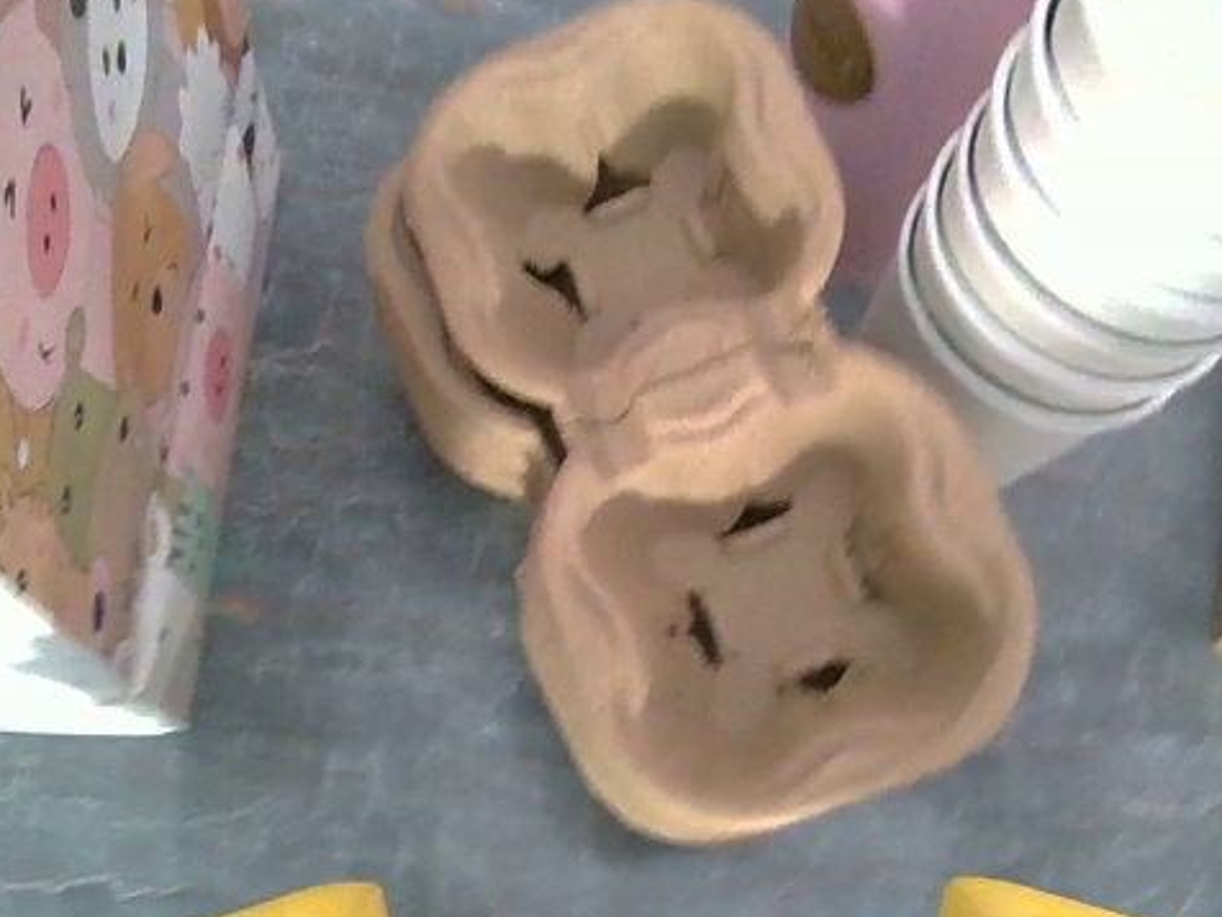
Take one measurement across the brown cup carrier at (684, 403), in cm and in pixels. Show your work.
Actual span: about 21.3 cm
Edge pixels: (522, 47), (864, 797)
Apparent span = sqrt((864 - 522)^2 + (797 - 47)^2) = 824 px
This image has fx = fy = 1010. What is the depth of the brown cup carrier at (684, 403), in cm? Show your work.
Depth = focal length * actual span / apparent span = 1010 * 21.3 / 824 = 26.1 cm
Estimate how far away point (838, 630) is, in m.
0.267
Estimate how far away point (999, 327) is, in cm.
23.9
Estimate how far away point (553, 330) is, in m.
0.282
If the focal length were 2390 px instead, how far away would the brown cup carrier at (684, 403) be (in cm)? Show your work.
Depth = focal length * actual span / apparent span = 2390 * 21.3 / 824 = 61.8 cm
